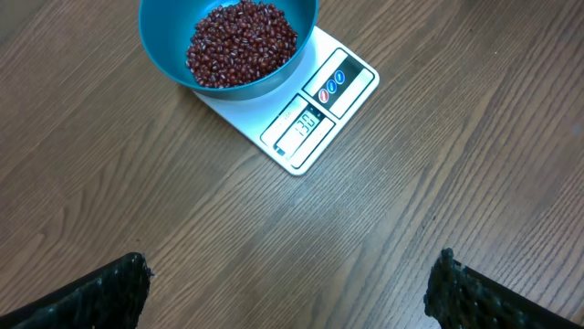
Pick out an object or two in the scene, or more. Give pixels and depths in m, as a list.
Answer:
- table (456, 137): 0.330 m

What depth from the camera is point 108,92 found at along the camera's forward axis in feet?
1.24

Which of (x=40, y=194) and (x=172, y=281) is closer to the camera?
(x=172, y=281)

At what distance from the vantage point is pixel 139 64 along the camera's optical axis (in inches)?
15.01

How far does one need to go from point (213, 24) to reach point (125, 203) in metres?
0.23

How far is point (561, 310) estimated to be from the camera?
11.37 inches

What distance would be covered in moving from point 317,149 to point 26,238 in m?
0.35

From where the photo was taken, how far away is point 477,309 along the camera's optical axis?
0.238ft

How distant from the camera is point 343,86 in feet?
1.09

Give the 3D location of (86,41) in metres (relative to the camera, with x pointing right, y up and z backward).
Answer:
(-0.279, 0.167, -0.395)

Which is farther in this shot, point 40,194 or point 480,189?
point 40,194

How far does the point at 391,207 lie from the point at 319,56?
18.7cm

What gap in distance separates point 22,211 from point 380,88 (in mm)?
453

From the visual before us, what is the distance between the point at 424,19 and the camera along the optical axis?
0.36 m

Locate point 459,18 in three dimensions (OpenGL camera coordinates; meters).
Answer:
(0.203, 0.179, -0.359)

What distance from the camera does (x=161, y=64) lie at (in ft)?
0.88

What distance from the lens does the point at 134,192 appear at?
34.6cm

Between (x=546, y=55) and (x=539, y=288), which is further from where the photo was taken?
(x=546, y=55)
